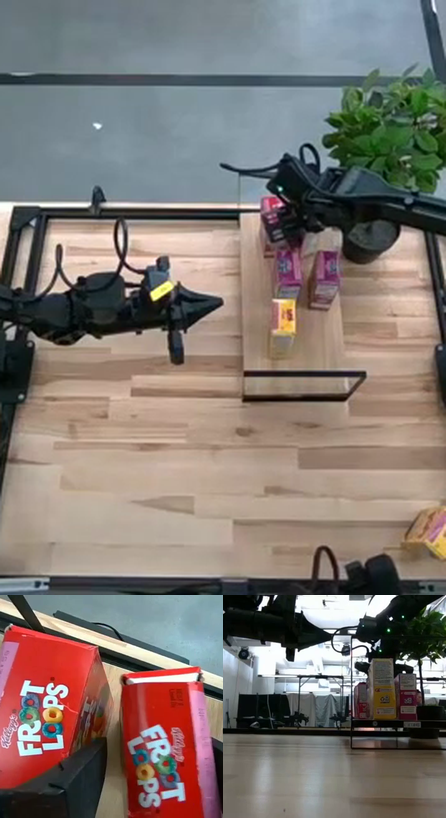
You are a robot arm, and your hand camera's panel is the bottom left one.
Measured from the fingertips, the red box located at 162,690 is 3.6 cm away.
